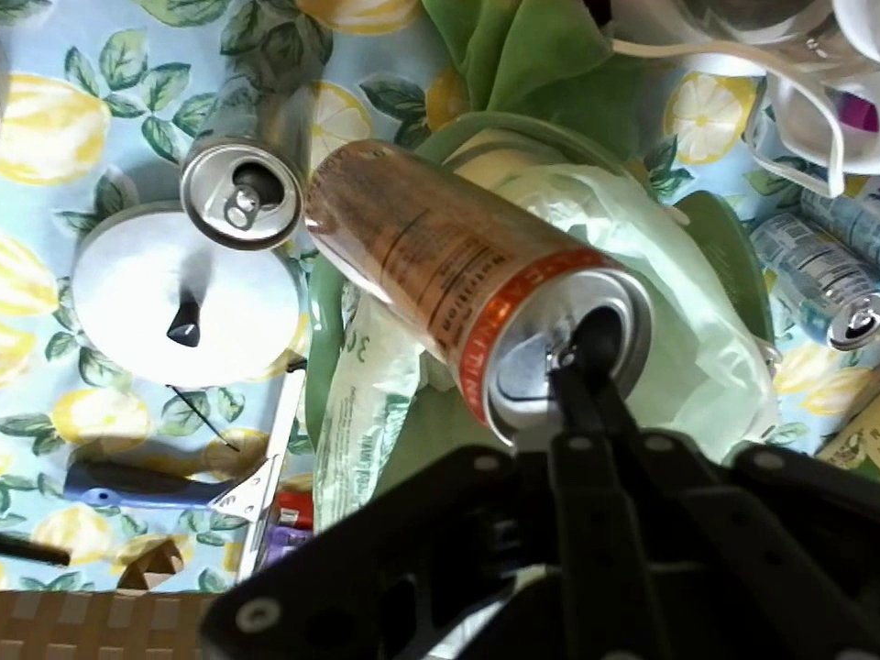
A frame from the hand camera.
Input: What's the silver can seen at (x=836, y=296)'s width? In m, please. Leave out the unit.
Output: 0.060
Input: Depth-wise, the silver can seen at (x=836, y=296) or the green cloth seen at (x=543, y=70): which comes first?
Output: green cloth
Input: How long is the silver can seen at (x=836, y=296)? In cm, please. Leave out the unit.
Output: 12.4
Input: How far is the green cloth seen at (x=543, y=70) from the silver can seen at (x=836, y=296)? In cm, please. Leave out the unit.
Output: 26.7
